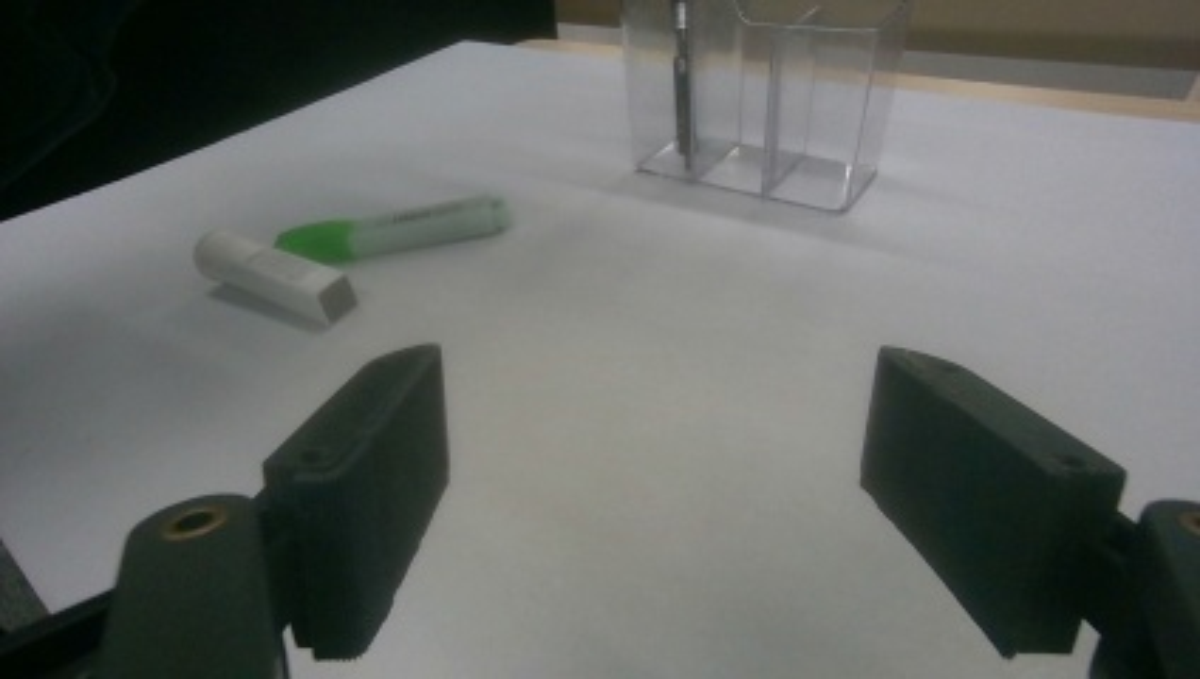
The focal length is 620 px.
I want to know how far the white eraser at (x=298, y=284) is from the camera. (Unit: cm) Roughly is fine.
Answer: 27 cm.
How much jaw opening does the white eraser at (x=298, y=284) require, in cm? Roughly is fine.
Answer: 2 cm.
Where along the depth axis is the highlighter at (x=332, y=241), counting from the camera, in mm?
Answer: 316 mm.
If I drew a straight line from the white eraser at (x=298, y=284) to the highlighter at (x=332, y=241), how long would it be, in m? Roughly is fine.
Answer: 0.05 m.
